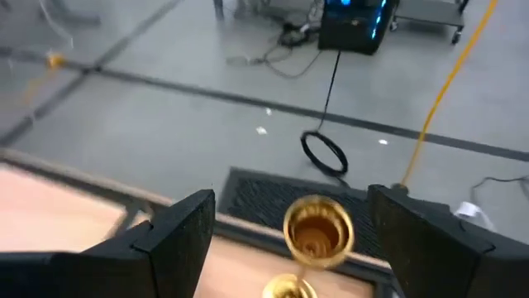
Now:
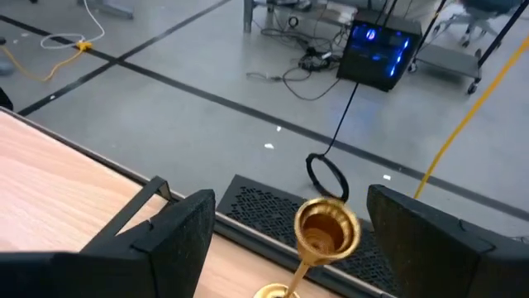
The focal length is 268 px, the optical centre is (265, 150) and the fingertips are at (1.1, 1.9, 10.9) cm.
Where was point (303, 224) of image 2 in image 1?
[293, 230]
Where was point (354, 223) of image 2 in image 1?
[347, 222]
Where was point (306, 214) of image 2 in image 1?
[294, 218]
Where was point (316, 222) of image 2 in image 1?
[308, 222]
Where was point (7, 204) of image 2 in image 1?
out of view
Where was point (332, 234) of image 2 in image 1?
[327, 232]
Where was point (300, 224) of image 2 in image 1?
[289, 231]
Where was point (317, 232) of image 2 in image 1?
[311, 230]
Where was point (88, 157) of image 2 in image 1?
[69, 187]
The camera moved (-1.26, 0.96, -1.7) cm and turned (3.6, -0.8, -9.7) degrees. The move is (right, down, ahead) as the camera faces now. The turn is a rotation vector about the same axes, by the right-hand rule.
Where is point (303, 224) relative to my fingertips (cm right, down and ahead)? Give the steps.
In image 1: (293, 230)
Lens distortion: small
Corrected for the turn = (293, 230) rotated by (-3.6, 0.8, 9.7) degrees = (282, 253)
Disparity in y = 253 - 224 = 29 px
Pixels from centre = 253 - 150 = 103 px
Depth = (focal length * move down - pixels from centre * move ahead) / disparity = (268 * 0.96 - 103 * (-1.7)) / 29 = (257.28 - (-175.1)) / 29 = 432.38 / 29 = 14.9 cm
Right of the camera = (x - centre x) * depth / focal length = (303 - 265) * 14.9 / 268 = 2.1 cm
Down from the camera = (y - centre y) * depth / focal length = (224 - 150) * 14.9 / 268 = 4.1 cm
From the fingertips = (right, down, depth) - fingertips = (2.1, 4.1, 14.9) - (1.1, 1.9, 10.9) = (1.0, 2.2, 4.0) cm
Between the fingers? no
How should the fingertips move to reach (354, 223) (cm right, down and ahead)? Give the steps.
In image 1: (347, 222)
Lens distortion: small
Corrected for the turn = (347, 222) rotated by (-3.6, 0.8, 9.7) degrees = (338, 254)
Disparity in y = 254 - 223 = 31 px
Pixels from centre = 254 - 150 = 104 px
Depth = (focal length * move down - pixels from centre * move ahead) / disparity = (268 * 0.96 - 104 * (-1.7)) / 31 = (257.28 - (-176.8)) / 31 = 434.08 / 31 = 14.0 cm
Right of the camera = (x - centre x) * depth / focal length = (354 - 265) * 14.0 / 268 = 4.6 cm
Down from the camera = (y - centre y) * depth / focal length = (223 - 150) * 14.0 / 268 = 3.8 cm
From the fingertips = (right, down, depth) - fingertips = (4.6, 3.8, 14.0) - (1.1, 1.9, 10.9) = (3.5, 1.9, 3.1) cm
Between the fingers? no
